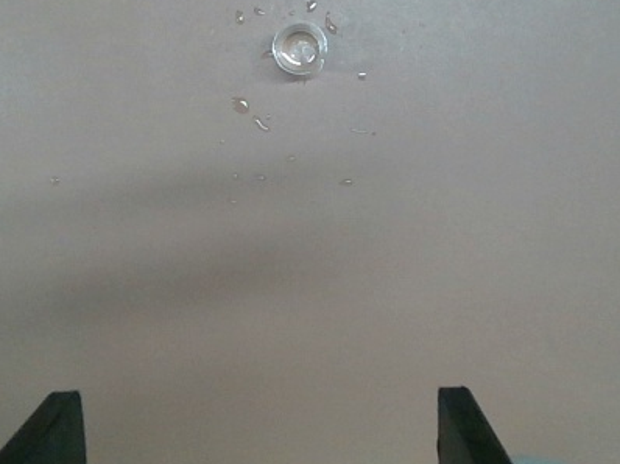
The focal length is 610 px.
[request] What's the depth of pixel (24,452) in this frame, in inches? Return JSON.
[reply] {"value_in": 4.8}
[request] Pixel (561,371) is how far from the camera, in inches? Return JSON.
[reply] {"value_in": 27.3}
[request] Find the distance between pixel (387,10) and the camera. [inches] Return JSON.
[reply] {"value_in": 23.3}
[request] Estimate the distance from the camera to pixel (245,380). [inches] Return JSON.
[reply] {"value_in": 27.5}
[request] Work out how far pixel (2,368) is from the camera's viewpoint. [inches] Return JSON.
[reply] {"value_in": 27.4}
[request] Camera-to-pixel (394,186) range, in inches? Return JSON.
[reply] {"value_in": 25.1}
